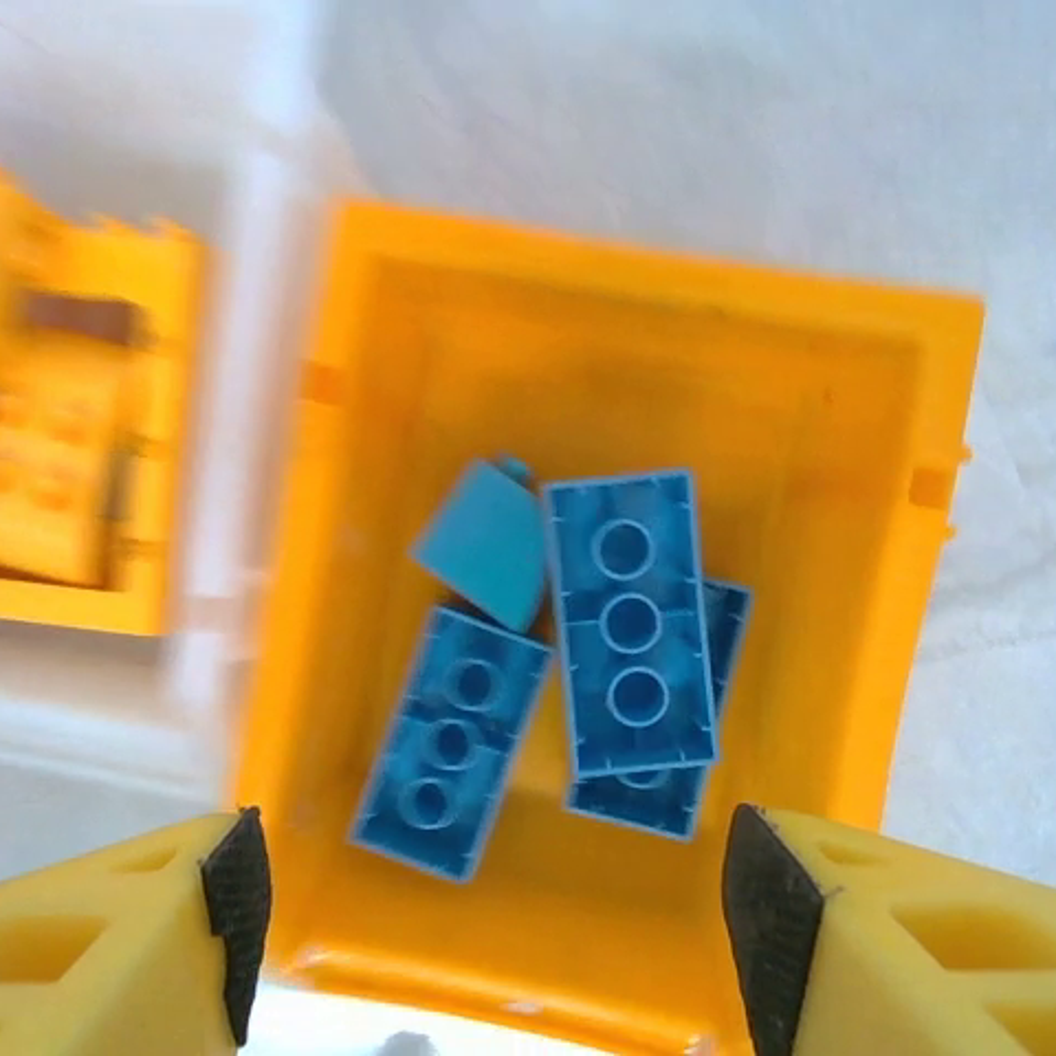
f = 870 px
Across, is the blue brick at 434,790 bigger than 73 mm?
no
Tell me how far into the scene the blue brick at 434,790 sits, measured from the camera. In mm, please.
approximately 215 mm
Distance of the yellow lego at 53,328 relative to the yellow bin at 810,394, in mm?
approximately 179 mm
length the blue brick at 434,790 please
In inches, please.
approximately 2.5 in
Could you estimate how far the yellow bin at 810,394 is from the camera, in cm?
approximately 18.7 cm
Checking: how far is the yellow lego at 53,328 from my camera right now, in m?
approximately 0.211 m
